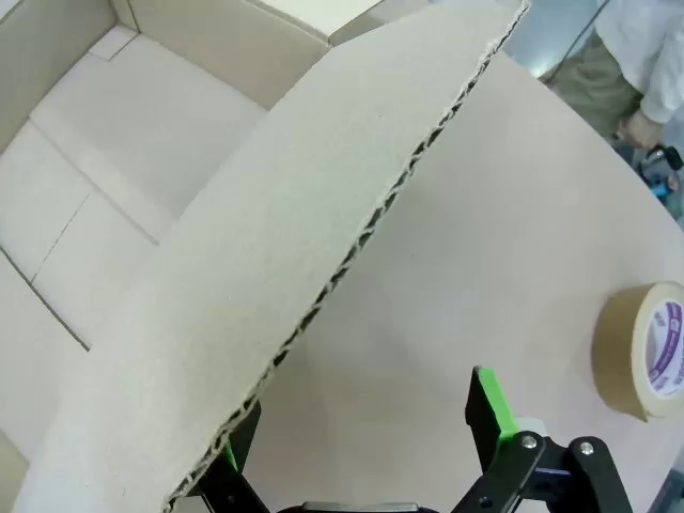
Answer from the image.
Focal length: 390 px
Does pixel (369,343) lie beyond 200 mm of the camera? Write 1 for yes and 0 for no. 1
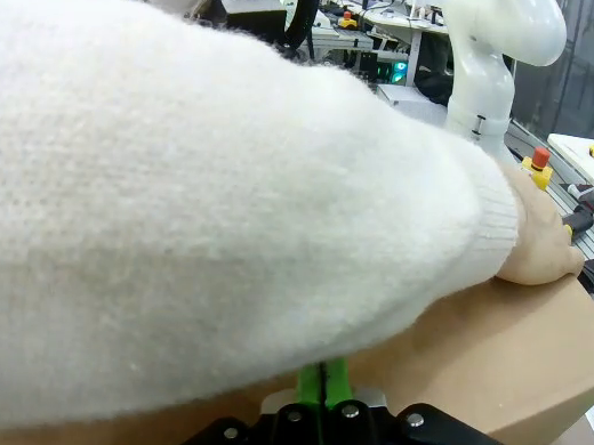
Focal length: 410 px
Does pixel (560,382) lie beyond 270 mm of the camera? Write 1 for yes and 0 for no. 0
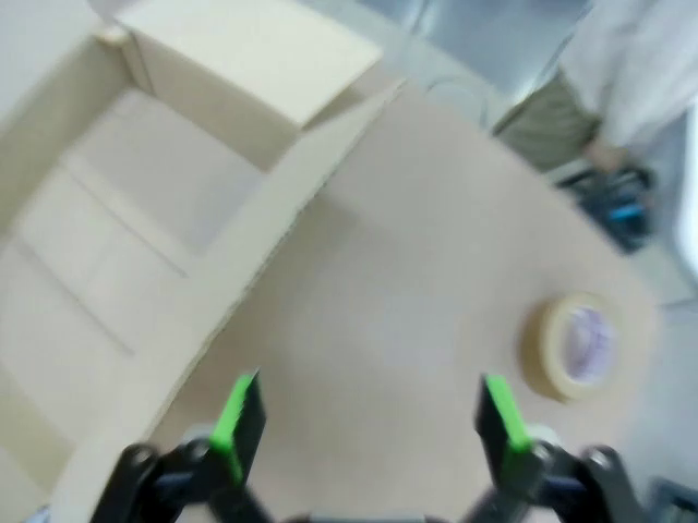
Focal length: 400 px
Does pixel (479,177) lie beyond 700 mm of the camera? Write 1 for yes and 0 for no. 0
